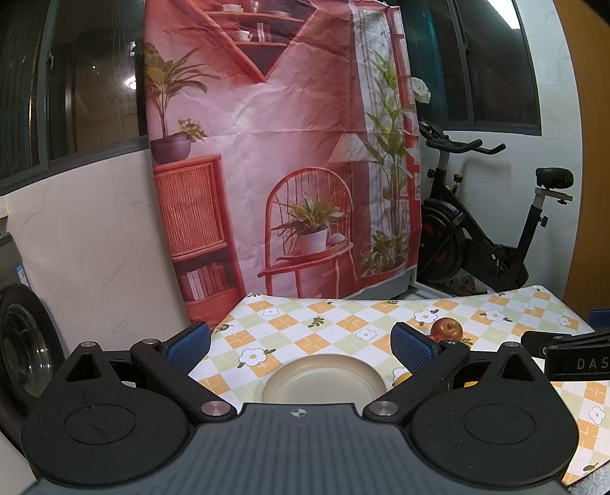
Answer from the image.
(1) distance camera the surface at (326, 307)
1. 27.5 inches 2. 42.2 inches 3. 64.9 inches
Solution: 1
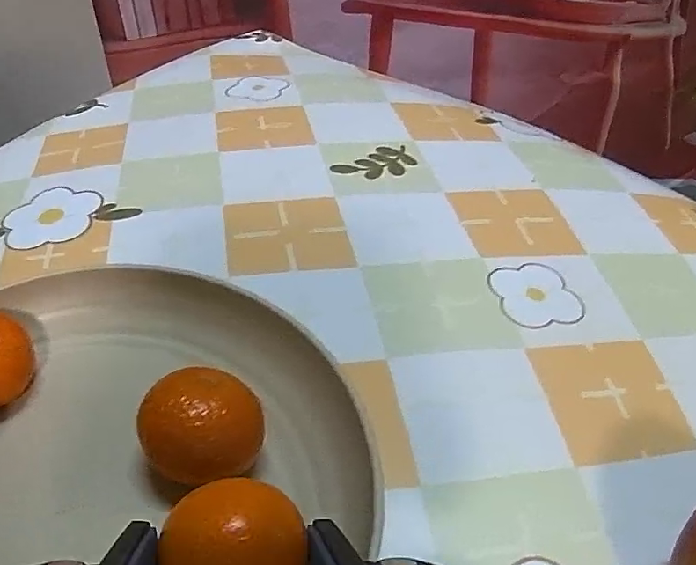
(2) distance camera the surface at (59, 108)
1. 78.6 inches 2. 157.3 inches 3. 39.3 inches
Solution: 3
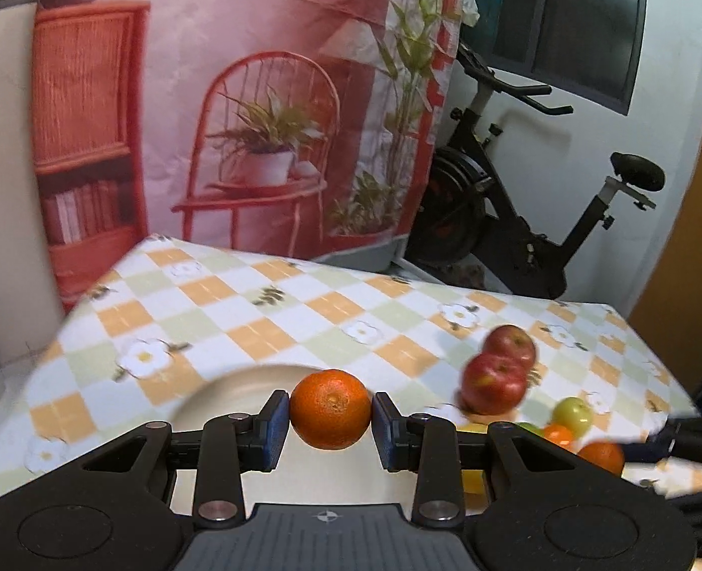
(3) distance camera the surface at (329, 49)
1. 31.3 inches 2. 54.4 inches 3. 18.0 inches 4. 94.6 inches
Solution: 1
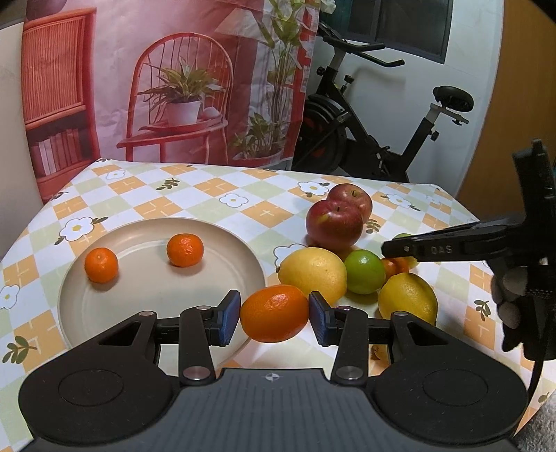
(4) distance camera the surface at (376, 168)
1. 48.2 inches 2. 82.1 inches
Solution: 1
